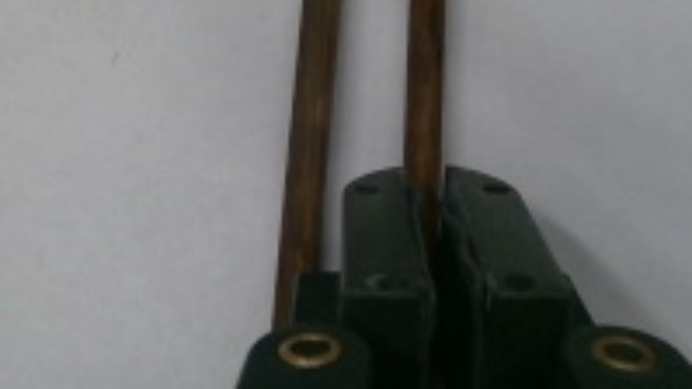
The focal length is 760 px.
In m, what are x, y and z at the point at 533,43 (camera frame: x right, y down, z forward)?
(0.030, -0.024, 0.121)

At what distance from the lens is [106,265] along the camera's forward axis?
0.113 metres

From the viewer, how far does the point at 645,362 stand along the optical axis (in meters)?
0.067

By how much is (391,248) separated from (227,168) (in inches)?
1.80

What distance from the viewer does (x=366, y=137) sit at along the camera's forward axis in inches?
4.20

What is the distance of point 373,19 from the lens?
0.125 m

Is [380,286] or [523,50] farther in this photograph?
[523,50]

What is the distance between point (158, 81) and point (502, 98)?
2.18 inches

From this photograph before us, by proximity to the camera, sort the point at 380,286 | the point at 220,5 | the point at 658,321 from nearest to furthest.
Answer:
1. the point at 380,286
2. the point at 658,321
3. the point at 220,5

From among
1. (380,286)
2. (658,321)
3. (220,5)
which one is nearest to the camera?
(380,286)

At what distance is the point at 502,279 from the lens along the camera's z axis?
7.2 cm

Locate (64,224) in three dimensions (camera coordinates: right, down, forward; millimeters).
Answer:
(-43, 4, 115)

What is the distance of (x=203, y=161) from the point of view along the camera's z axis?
0.386ft

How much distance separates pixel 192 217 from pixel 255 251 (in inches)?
0.45

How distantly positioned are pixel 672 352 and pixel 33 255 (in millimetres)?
89

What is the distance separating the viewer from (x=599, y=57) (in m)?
0.119

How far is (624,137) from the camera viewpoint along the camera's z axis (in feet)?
0.375

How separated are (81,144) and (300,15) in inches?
1.62

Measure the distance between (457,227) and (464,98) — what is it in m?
0.040

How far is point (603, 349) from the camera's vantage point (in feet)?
0.225

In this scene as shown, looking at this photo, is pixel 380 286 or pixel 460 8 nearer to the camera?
pixel 380 286

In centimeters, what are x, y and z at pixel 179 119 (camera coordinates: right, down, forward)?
(-2.7, -1.2, 12.0)

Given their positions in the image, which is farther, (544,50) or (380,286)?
(544,50)
